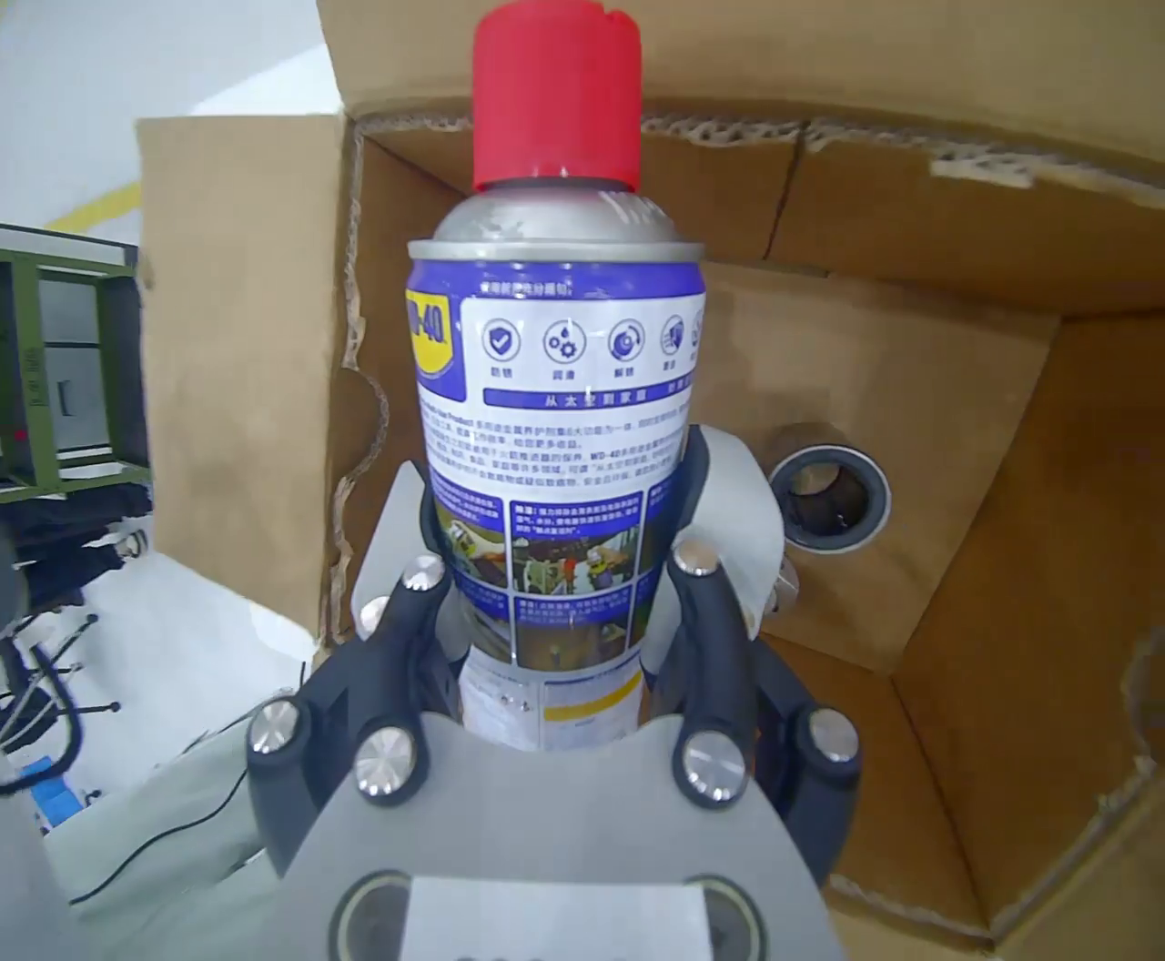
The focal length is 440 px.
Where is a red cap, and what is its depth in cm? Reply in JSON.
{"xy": [556, 68], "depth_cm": 6.6}
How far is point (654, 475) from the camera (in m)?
0.088
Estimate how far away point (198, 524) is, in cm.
21.9
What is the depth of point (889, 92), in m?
0.082
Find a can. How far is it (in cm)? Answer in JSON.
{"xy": [556, 308], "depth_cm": 6.8}
